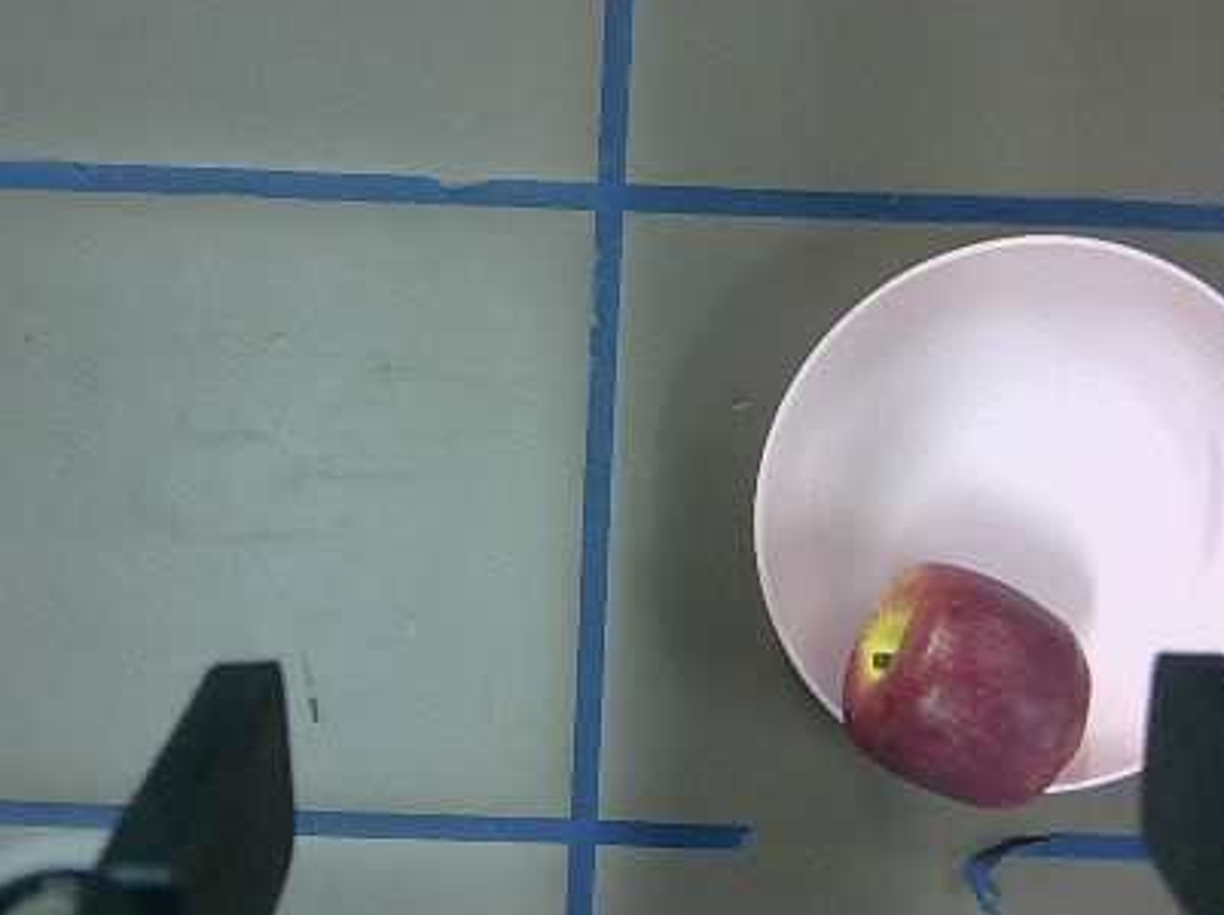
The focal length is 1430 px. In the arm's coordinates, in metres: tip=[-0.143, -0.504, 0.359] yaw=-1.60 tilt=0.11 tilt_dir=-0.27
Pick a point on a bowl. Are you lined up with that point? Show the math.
Bowl: pixel (1051, 416)
Where the gripper would land: (640, 362)
Offset right in the image ≈ 0.148 m
Offset up in the image ≈ -0.021 m
Image right, in the arm's axes = (cos(yaw), sin(yaw)) = (cos(-1.60), sin(-1.60)) = (-0.029, -1.000)
Image up, in the arm's axes = (-sin(yaw), cos(yaw)) = (1.000, -0.029)
Move = offset right × image right + offset up × image up = 0.148 × (-0.029, -1.000) + (-0.021) × (1.000, -0.029) = (-0.025, -0.147) m
Goal = tip + move = (-0.143, -0.504) + (-0.025, -0.147) = (-0.168, -0.651) m
Distance to move = √((-0.025)² + (-0.147)²) = 0.149 m
Lined up (within 0.02 m)? 0.149 ≥ 0.02, so no
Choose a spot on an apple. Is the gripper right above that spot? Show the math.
Apple: pixel (963, 675)
Where the gripper would land: (640, 362)
Offset right in the image ≈ 0.100 m
Offset up in the image ≈ -0.093 m
Image right, in the arm's axes = (cos(yaw), sin(yaw)) = (cos(-1.60), sin(-1.60)) = (-0.029, -1.000)
Image up, in the arm's axes = (-sin(yaw), cos(yaw)) = (1.000, -0.029)
Move = offset right × image right + offset up × image up = 0.100 × (-0.029, -1.000) + (-0.093) × (1.000, -0.029) = (-0.096, -0.097) m
Goal = tip + move = (-0.143, -0.504) + (-0.096, -0.097) = (-0.239, -0.601) m
Distance to move = √((-0.096)² + (-0.097)²) = 0.136 m
Lined up (within 0.02 m)? 0.136 ≥ 0.02, so no
